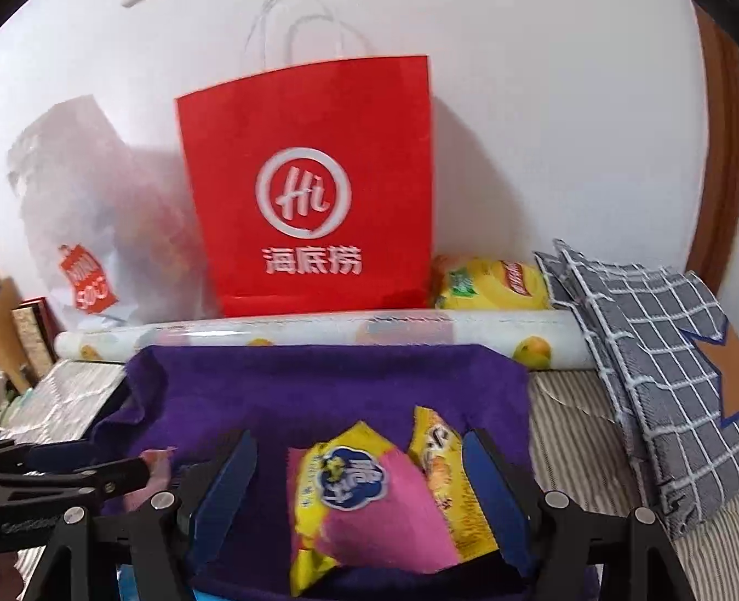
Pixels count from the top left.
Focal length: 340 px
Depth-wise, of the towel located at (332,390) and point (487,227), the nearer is the towel located at (332,390).
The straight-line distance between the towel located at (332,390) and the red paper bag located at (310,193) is 171 mm.
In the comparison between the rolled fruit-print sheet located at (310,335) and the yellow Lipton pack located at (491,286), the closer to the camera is the rolled fruit-print sheet.
